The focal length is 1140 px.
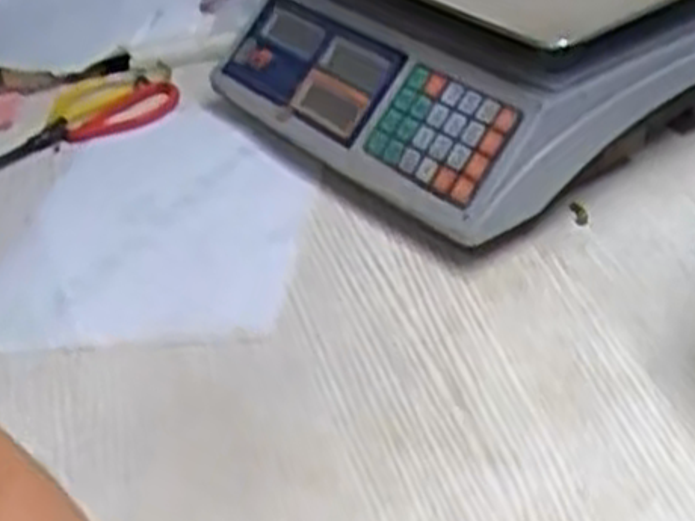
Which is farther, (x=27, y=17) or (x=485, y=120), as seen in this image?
(x=27, y=17)

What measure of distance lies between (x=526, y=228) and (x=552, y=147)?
0.057 m

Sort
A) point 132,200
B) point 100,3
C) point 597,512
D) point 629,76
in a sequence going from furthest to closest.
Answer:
point 100,3, point 132,200, point 629,76, point 597,512

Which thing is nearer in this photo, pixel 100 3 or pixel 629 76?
pixel 629 76

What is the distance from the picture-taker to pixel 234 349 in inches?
27.18

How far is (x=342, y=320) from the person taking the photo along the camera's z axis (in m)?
0.713

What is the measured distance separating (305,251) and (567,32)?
0.233 meters

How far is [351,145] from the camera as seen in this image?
0.820 meters

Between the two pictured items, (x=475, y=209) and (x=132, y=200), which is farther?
(x=132, y=200)

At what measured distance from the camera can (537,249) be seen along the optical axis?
2.381ft

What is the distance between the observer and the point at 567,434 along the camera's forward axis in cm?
58.7

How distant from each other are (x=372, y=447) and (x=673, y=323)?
181 mm

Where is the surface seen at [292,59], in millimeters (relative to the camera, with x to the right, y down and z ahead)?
(-43, -158, 906)

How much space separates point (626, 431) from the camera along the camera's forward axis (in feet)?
1.895

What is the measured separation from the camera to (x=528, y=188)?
0.723 metres

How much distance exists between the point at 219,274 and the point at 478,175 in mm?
179

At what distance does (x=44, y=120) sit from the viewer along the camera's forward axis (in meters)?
1.016

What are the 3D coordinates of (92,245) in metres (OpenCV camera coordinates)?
(-0.174, -0.011, 0.827)

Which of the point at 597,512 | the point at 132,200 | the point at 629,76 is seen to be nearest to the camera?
the point at 597,512

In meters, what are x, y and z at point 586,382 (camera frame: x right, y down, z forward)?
(0.130, 0.067, 0.617)

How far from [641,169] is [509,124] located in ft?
0.427

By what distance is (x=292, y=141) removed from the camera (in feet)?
2.892

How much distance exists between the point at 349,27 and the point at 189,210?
18.4 centimetres
